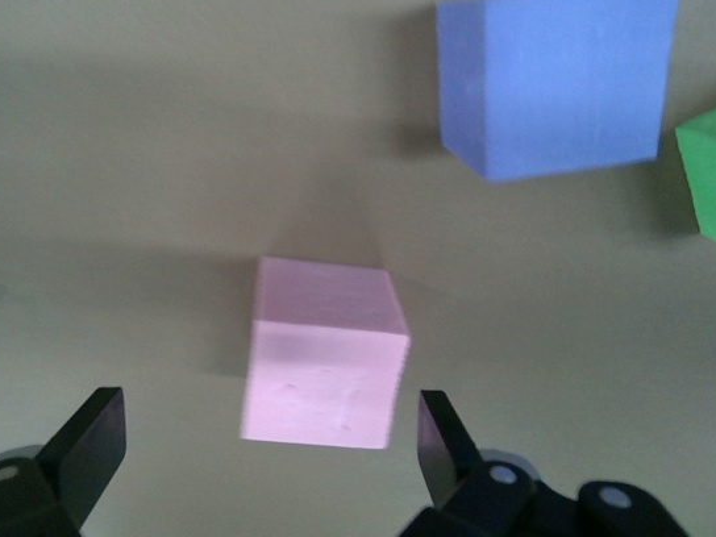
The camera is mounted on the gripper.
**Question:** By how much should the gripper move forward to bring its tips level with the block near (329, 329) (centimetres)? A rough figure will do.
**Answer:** around 3 cm

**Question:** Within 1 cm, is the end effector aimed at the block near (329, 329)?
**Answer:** no

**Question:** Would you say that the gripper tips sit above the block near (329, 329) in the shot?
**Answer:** no

